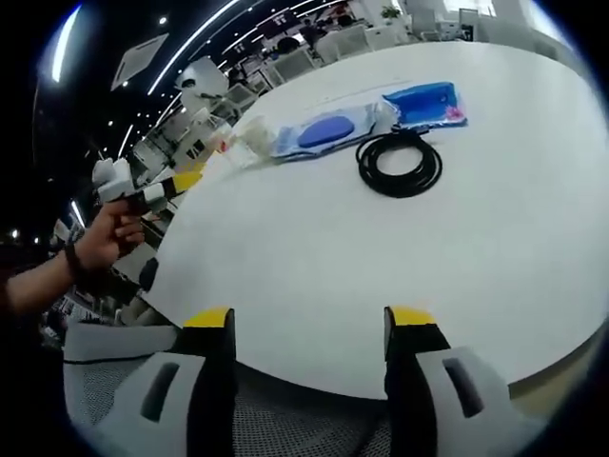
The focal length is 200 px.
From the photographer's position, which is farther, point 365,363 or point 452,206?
point 452,206

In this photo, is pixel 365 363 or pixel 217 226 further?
pixel 217 226

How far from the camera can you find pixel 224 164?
554 mm

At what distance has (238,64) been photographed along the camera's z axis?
2.547 metres

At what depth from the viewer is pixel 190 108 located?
8.744 feet

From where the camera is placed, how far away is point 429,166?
0.198 m

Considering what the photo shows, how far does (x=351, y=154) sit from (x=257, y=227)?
0.591ft

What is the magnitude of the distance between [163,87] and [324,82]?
18.093ft

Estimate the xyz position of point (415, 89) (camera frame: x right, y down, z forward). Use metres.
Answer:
(0.173, -0.219, 0.237)

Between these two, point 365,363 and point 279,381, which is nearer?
point 365,363

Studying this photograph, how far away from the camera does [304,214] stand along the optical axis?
0.264m

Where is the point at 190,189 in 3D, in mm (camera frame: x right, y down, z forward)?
(-403, -122, 601)

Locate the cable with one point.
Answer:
(398, 162)

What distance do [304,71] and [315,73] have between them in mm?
1528

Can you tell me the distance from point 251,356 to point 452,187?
0.290 m

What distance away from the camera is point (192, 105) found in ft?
8.657

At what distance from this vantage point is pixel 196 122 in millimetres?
357

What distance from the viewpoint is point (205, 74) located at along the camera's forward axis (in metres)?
2.903
